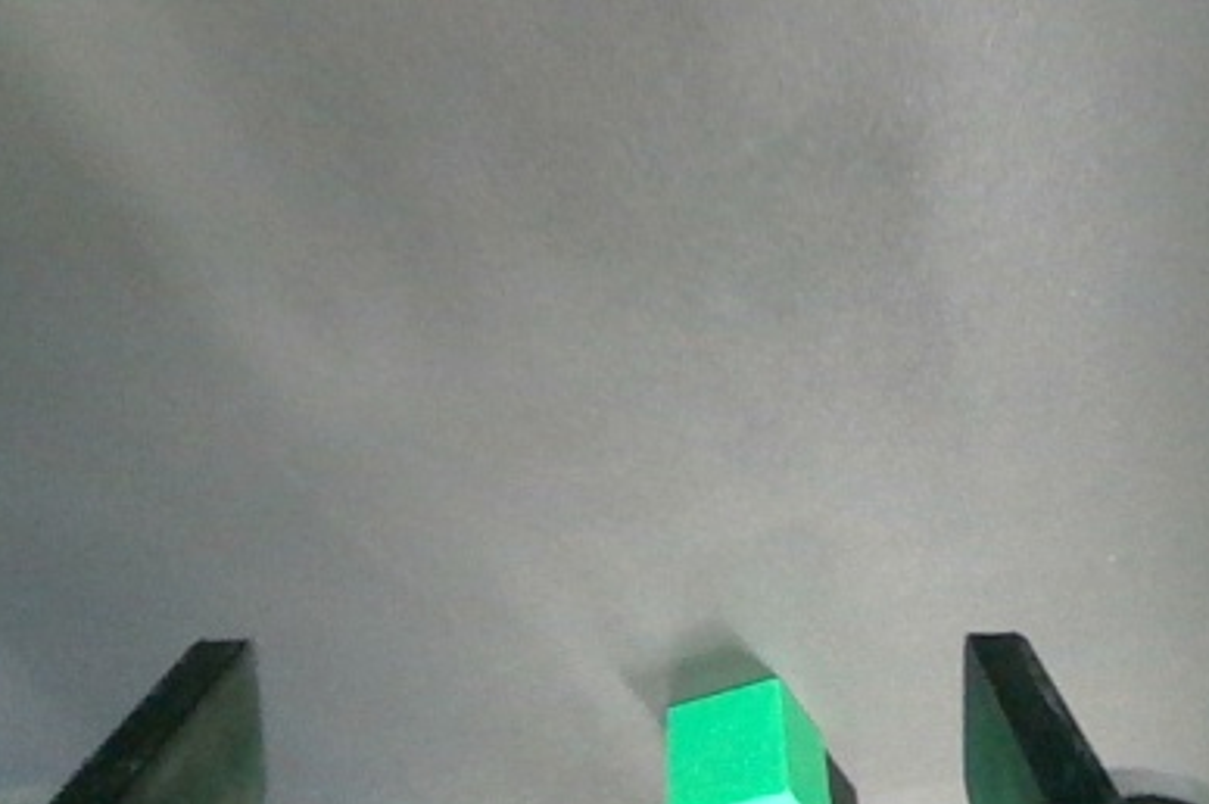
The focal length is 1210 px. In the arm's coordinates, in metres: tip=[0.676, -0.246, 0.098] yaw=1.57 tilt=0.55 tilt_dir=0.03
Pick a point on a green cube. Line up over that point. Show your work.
Green cube: pixel (749, 758)
Spot straight below the gripper: (627, 267)
Offset right in the image: about 0.025 m
Offset up in the image: about -0.149 m
Image right, in the arm's axes = (cos(yaw), sin(yaw)) = (cos(1.57), sin(1.57)) = (0.001, 1.000)
Image up, in the arm's axes = (-sin(yaw), cos(yaw)) = (-1.000, 0.001)
Move = offset right * image right + offset up * image up = 0.025 * (0.001, 1.000) + (-0.149) * (-1.000, 0.001) = (0.149, 0.025) m
New position = tip + move = (0.676, -0.246) + (0.149, 0.025) = (0.825, -0.221) m
Distance to move = sqrt(0.149^2 + 0.025^2) = 0.151 m
Already lined up (within 0.02 m)? 0.151 >= 0.02, so no
